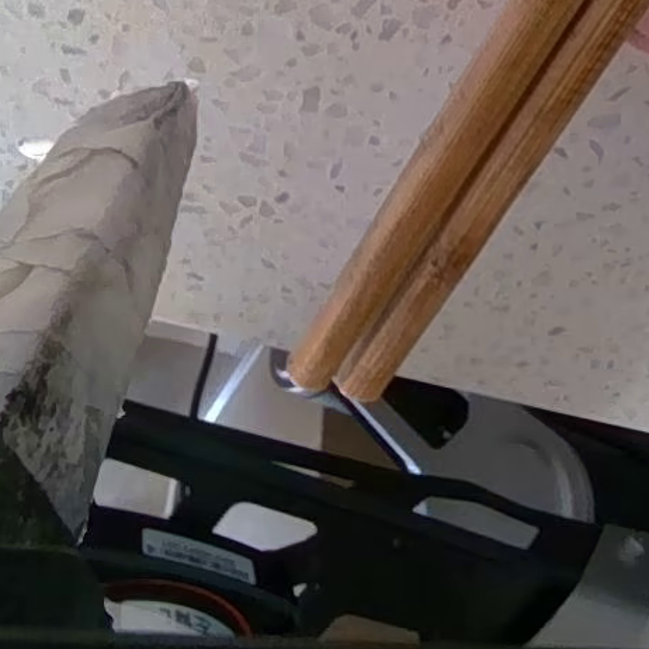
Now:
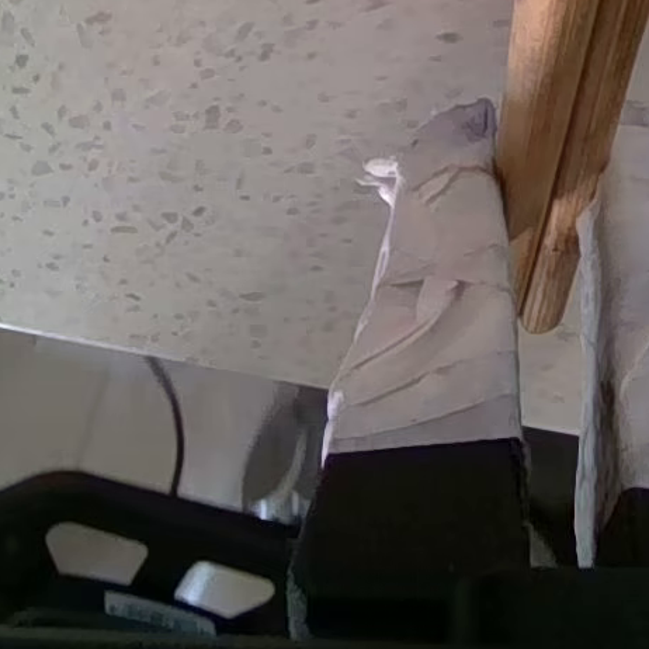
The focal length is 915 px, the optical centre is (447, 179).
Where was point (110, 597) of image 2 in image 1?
[148, 534]
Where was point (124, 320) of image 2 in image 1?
[184, 296]
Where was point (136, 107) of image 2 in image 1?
[219, 80]
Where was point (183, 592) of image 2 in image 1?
[221, 529]
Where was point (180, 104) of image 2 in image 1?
[274, 81]
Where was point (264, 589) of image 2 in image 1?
[305, 518]
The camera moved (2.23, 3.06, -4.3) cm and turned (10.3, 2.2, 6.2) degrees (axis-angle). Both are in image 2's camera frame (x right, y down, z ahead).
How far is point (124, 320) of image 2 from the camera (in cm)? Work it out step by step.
Same point in image 1: (184, 296)
Lens distortion: small
Corrected for the turn = (184, 296) rotated by (-10.3, -2.2, -6.2) degrees = (157, 503)
Disparity in y = 503 - 320 = 183 px
Pixels from centre = 503 - 179 = 324 px
Depth = (focal length × move down - pixels from centre × move ahead) / disparity = (915 × 3.06 - 324 × (-4.3)) / 183 = (2799.9 - (-1393.2)) / 183 = 4193.1 / 183 = 22.9 cm
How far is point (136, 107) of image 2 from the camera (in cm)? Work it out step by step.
Same point in image 1: (219, 80)
Lens distortion: small
Corrected for the turn = (219, 80) rotated by (-10.3, -2.2, -6.2) degrees = (181, 272)
Disparity in y = 272 - 107 = 165 px
Pixels from centre = 272 - 179 = 93 px
Depth = (focal length × move down - pixels from centre × move ahead) / disparity = (915 × 3.06 - 93 × (-4.3)) / 165 = (2799.9 - (-399.9)) / 165 = 3199.8 / 165 = 19.4 cm
